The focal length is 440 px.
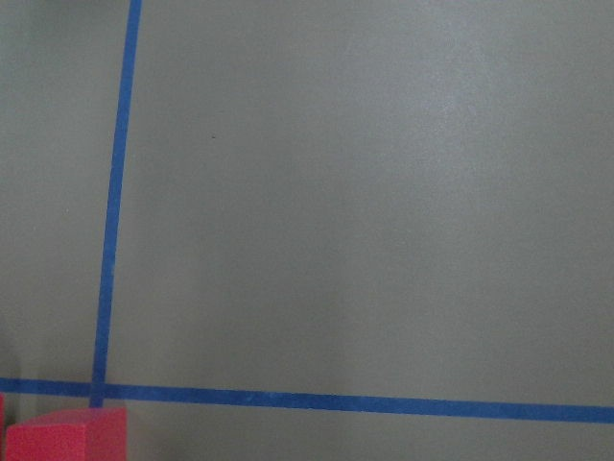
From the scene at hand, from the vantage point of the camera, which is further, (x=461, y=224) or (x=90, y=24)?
(x=90, y=24)

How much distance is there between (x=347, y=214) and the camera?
317 mm

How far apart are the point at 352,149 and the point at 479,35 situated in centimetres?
12.7

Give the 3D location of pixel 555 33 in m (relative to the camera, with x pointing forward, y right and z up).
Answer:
(0.321, 0.182, 0.143)

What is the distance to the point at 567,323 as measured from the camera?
0.289m

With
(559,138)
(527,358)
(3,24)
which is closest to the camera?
(527,358)

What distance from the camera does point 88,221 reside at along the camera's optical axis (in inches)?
13.26

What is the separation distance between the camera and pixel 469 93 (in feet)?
1.054

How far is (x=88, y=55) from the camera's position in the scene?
14.20 inches

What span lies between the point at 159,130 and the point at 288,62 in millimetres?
112

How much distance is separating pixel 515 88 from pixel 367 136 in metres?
0.111

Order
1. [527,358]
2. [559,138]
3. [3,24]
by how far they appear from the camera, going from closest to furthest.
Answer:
[527,358] → [559,138] → [3,24]

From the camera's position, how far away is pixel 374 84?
33.0 cm

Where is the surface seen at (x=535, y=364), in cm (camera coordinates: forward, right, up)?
(28.7, 14.9, -8.8)

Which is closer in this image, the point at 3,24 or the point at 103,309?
the point at 103,309

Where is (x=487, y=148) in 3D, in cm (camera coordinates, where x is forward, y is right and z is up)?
(31.3, 12.8, 5.7)

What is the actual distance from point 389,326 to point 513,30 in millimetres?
235

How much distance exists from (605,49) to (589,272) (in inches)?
6.36

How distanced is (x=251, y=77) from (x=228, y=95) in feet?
0.074

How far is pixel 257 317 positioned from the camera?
312 mm

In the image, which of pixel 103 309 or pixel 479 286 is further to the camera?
pixel 103 309

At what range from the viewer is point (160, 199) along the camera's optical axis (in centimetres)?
33.4

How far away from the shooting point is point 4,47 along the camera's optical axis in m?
0.371
